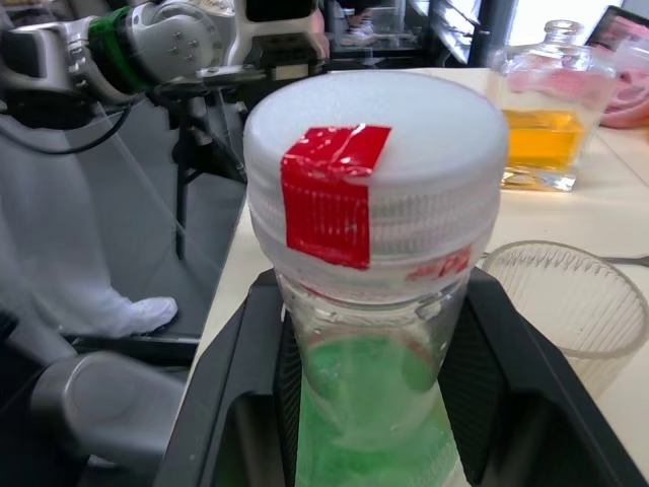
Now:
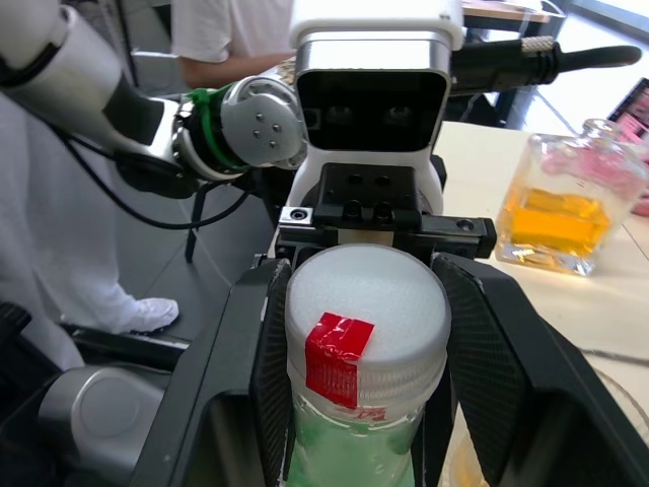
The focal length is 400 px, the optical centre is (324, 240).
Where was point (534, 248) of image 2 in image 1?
[514, 169]
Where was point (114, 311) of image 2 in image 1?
[110, 316]
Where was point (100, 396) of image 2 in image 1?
[93, 380]
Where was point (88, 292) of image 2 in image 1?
[81, 299]
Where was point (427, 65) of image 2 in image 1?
out of view
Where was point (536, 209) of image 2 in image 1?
hidden
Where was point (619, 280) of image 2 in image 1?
[602, 192]
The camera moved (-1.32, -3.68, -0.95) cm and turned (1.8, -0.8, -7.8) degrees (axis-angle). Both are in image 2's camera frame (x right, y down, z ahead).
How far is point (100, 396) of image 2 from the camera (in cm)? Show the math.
Same point in image 1: (93, 380)
Lens distortion: small
Corrected for the turn = (93, 380) rotated by (-1.8, 0.8, 7.8) degrees = (80, 360)
Shift in y = 360 - 396 = -36 px
Pixels from centre = 360 - 240 = 120 px
Depth = (focal length * move down - pixels from centre * move ahead) / shift = (400 * (-3.68) - 120 * (-0.95)) / (-36) = (-1472 - (-114)) / (-36) = -1358 / (-36) = 37.7 cm
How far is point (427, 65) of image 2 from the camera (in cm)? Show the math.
Same point in image 1: out of view, so can't triangulate
Estimated depth ~ 9.4 cm
